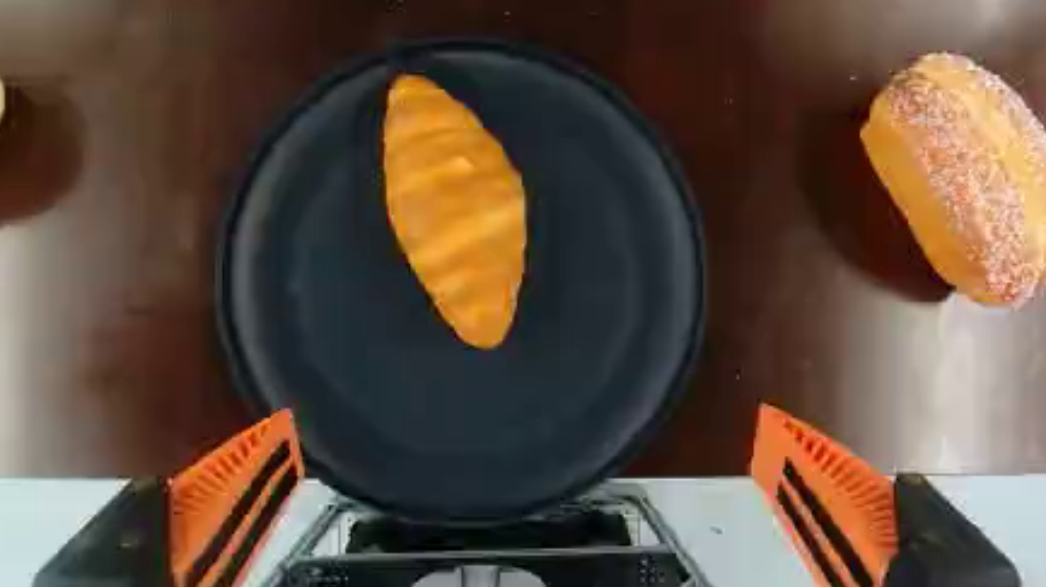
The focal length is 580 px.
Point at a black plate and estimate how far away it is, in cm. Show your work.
Position in the image: (614, 310)
Edge pixels: (218, 280), (701, 280)
Size in pixels = 701 − 218 = 483 px
Real size ≈ 25.6 cm
Distance = focal length × real size / size in pixels = 580 × 25.6 / 483 = 30.7 cm
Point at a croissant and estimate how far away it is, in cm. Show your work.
Position in the image: (452, 211)
Edge pixels: (448, 94), (464, 340)
Size in pixels = √((464 − 448)² + (340 − 94)²) = 247 px
Real size ≈ 12.6 cm
Distance = focal length × real size / size in pixels = 580 × 12.6 / 247 = 29.6 cm
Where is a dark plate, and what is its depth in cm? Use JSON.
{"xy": [322, 286], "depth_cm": 31.4}
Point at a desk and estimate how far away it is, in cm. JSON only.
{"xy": [93, 358], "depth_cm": 31.4}
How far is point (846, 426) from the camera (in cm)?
33.2
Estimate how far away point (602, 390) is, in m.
0.322
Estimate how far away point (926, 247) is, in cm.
30.1
